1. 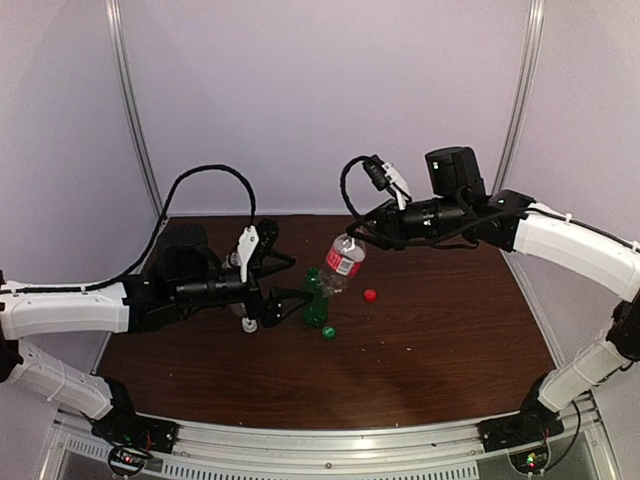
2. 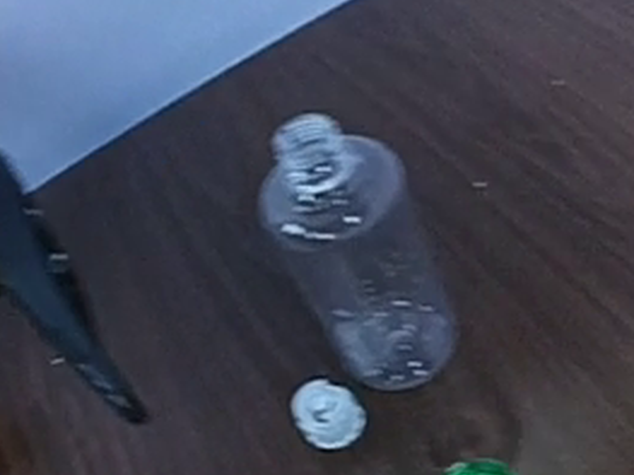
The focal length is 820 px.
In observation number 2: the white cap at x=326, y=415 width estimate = 4.4 cm.
